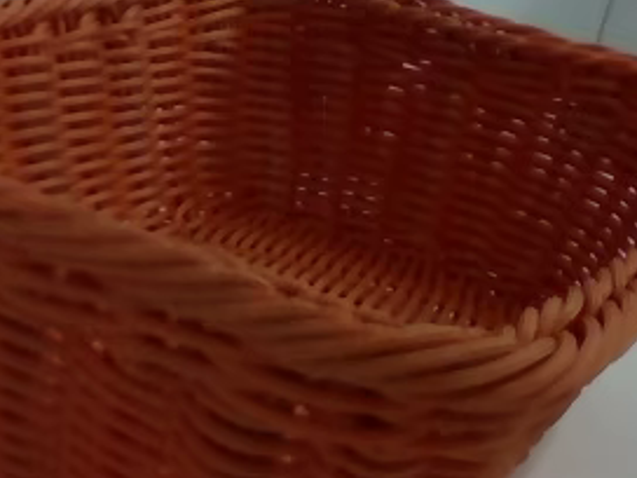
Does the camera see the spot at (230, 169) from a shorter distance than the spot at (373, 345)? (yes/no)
no
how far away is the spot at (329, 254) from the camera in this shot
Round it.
Depth: 59 cm.
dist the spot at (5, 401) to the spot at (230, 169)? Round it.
Approximately 27 cm.
